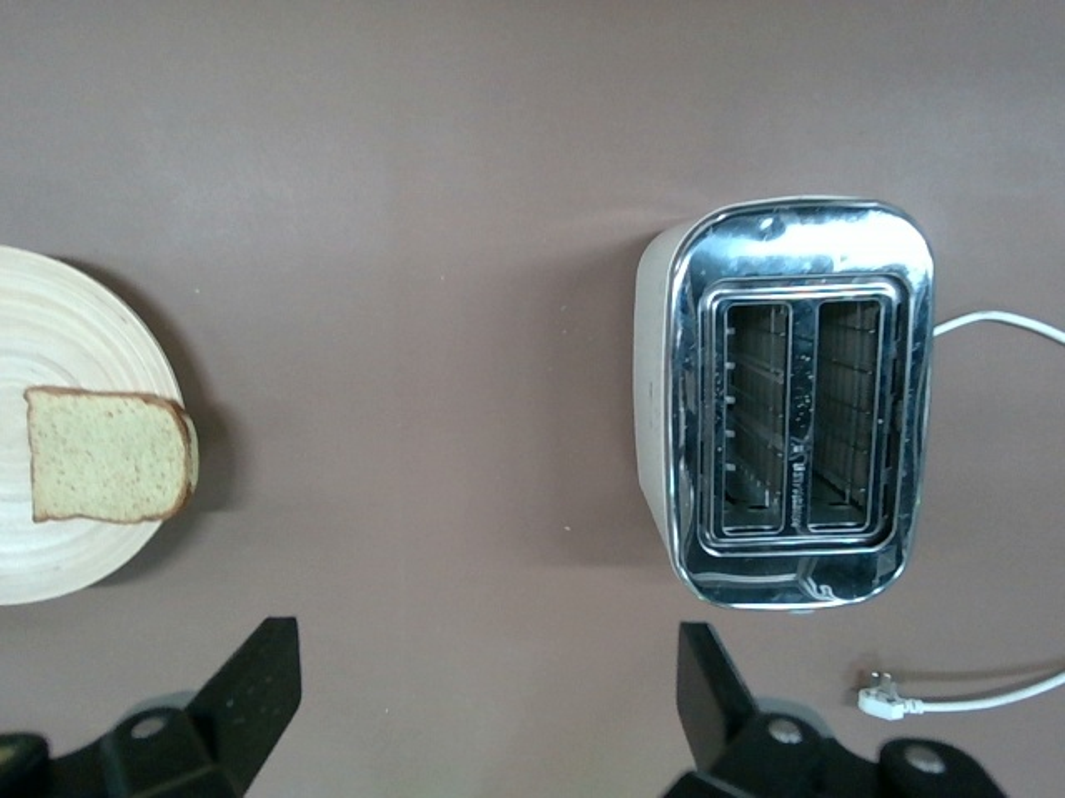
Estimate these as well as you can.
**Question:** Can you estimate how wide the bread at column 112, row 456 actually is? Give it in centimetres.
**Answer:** 14.6

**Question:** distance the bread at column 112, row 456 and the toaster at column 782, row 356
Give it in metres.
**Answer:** 0.542

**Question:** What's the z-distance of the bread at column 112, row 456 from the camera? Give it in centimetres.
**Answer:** 54.8

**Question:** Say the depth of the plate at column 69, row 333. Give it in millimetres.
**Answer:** 542

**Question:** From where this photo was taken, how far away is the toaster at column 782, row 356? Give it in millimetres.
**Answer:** 390

